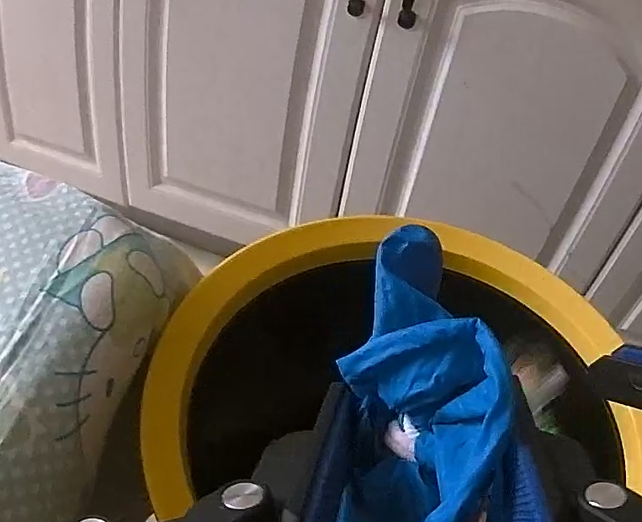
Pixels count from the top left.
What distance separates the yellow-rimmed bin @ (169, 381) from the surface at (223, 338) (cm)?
5.0
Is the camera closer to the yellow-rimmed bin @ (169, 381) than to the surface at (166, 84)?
Yep
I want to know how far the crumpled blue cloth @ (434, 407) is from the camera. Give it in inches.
4.5
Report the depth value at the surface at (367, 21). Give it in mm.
573
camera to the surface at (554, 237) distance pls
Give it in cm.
66.8
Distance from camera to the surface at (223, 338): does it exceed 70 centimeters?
Nope
